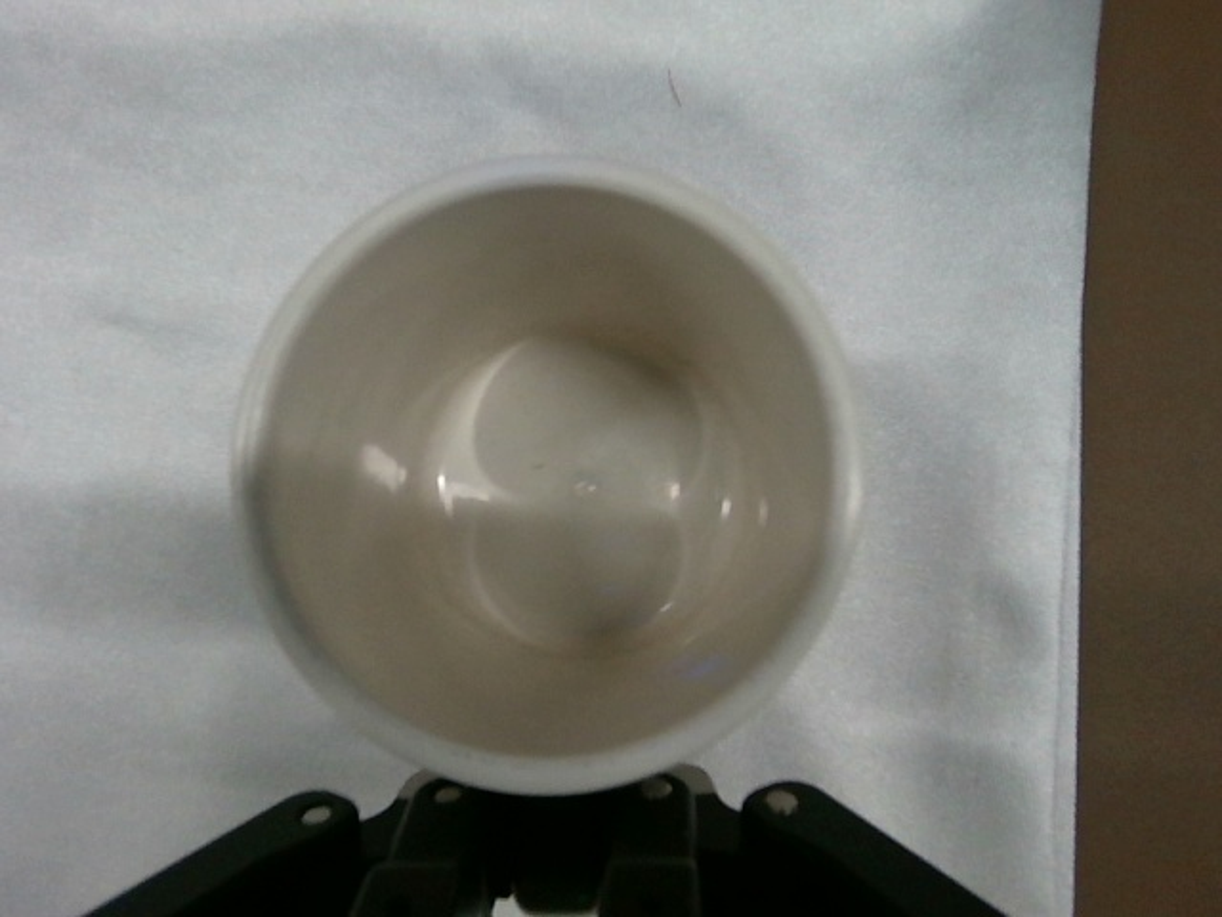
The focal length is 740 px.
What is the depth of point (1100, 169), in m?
0.208
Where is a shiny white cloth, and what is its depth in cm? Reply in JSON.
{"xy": [193, 144], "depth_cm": 20.5}
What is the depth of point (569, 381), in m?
0.181
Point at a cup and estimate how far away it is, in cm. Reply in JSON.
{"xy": [548, 467], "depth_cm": 17.9}
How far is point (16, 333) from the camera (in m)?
0.200
